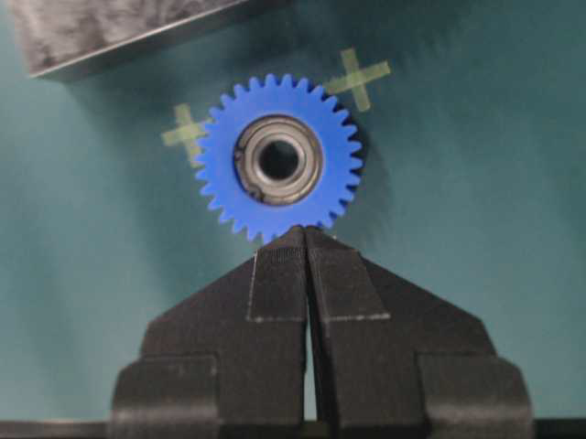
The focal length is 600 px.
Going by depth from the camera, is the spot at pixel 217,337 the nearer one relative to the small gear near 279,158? Yes.
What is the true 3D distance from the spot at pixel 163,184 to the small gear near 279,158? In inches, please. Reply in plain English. Measured point to point, the spot at pixel 163,184 and the small gear near 279,158 are 2.0in apart.
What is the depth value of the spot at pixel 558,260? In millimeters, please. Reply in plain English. Looking through the camera, the spot at pixel 558,260 is about 224mm away.
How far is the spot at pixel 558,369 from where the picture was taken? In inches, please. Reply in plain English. The camera is separated from the spot at pixel 558,369 by 9.0in.
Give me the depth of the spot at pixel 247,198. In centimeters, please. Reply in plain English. The distance from the camera to the spot at pixel 247,198 is 22.2cm.
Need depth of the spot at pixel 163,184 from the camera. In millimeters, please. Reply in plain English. The spot at pixel 163,184 appears at a camera distance of 242mm.
